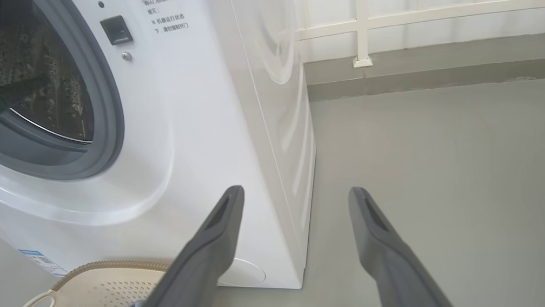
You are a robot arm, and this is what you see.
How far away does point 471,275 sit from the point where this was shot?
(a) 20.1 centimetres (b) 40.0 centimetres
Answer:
b
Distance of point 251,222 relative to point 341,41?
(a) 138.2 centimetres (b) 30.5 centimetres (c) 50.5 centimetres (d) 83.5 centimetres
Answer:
d
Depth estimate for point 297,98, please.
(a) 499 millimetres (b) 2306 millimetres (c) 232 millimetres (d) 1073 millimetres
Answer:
a
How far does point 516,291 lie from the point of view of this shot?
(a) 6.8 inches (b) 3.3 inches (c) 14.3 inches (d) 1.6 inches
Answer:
c
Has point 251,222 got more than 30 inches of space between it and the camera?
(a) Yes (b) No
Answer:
b
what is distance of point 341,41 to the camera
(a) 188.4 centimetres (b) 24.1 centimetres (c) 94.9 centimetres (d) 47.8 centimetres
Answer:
c
